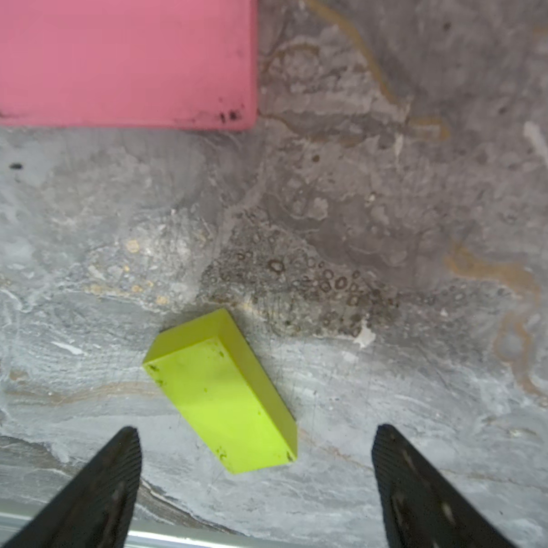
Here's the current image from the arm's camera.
**Question:** lateral offset of the pink block @ <153, 63> from the end effector's fingertips.
**Answer:** left: 22 millimeters

**Question:** Camera frame question: should the TCP go up or down to point at the pink block @ <153, 63>?
**Answer:** up

**Question:** Looking at this photo, what's the depth of the lime green block @ <202, 364>?
**Answer:** 97 millimeters

**Question:** What two moves in the plane perpendicular to the gripper's axis would put the TCP in line with the lime green block @ <202, 364>?
**Answer:** left: 19 millimeters, up: 20 millimeters

